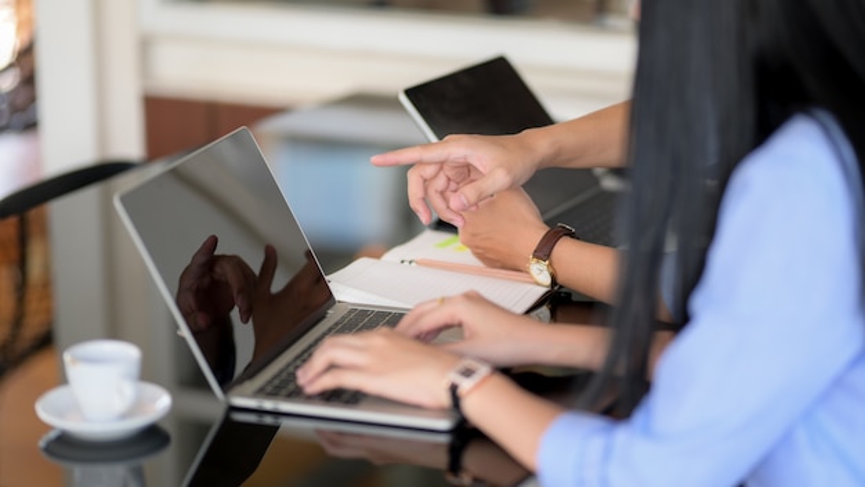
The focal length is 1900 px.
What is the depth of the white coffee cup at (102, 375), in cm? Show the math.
Opposite edges: (102, 339), (102, 420)
Actual size ≈ 7.3 cm
Apparent size = 420 - 339 = 81 px
Depth = focal length * actual size / apparent size = 1900 * 7.3 / 81 = 171.2 cm
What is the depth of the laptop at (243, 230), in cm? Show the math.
Opposite edges: (238, 129), (405, 427)
Actual size ≈ 33.1 cm
Apparent size = sqrt((405 - 238)^2 + (427 - 129)^2) = 342 px
Depth = focal length * actual size / apparent size = 1900 * 33.1 / 342 = 183.9 cm
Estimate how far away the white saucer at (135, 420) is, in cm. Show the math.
Opposite edges: (34, 410), (172, 404)
Actual size ≈ 12.4 cm
Apparent size = sqrt((172 - 34)^2 + (410 - 404)^2) = 138 px
Depth = focal length * actual size / apparent size = 1900 * 12.4 / 138 = 170.7 cm
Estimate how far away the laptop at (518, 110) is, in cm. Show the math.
Opposite edges: (442, 76), (612, 245)
Actual size ≈ 31.2 cm
Apparent size = sqrt((612 - 442)^2 + (245 - 76)^2) = 240 px
Depth = focal length * actual size / apparent size = 1900 * 31.2 / 240 = 247.0 cm
